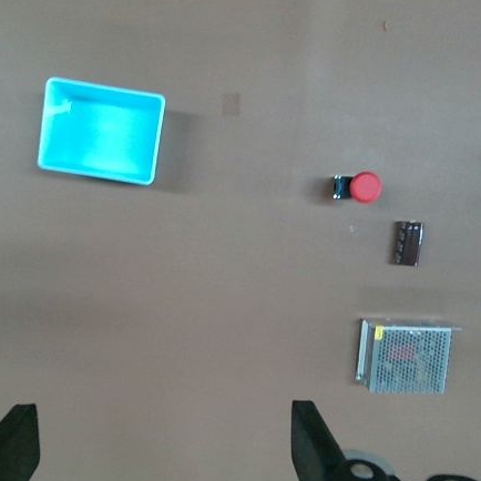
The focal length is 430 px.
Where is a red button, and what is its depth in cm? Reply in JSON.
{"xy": [366, 184], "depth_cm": 52.7}
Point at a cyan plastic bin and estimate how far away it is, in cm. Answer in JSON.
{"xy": [100, 131], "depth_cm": 58.8}
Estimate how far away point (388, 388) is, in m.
0.61
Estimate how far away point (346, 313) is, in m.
0.62
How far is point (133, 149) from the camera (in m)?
0.59
